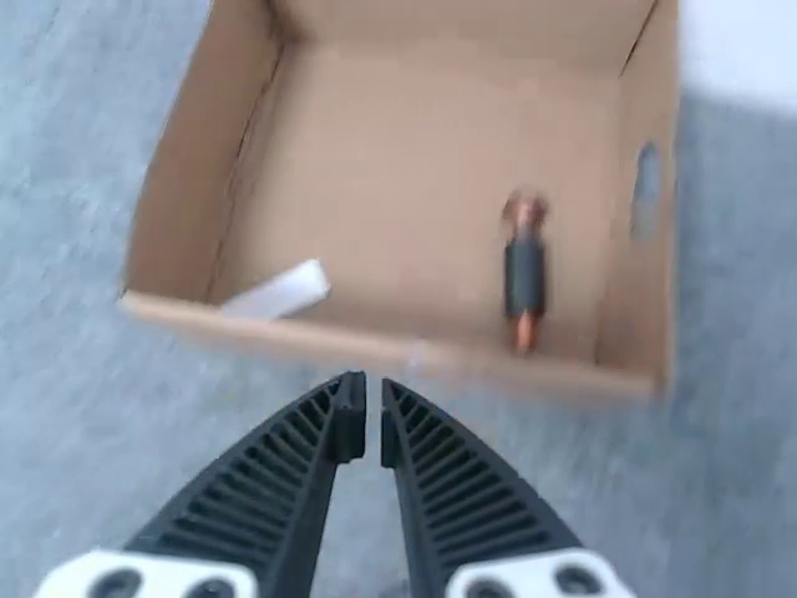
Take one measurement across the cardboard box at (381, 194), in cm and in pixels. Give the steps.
Physical size ≈ 19.8 cm
Endpoints: (143, 190), (672, 200)
Size in the image = √((672 − 143)² + (200 − 190)²) = 529 px
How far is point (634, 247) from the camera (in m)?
0.230
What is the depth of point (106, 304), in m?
0.267
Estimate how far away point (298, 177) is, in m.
0.281
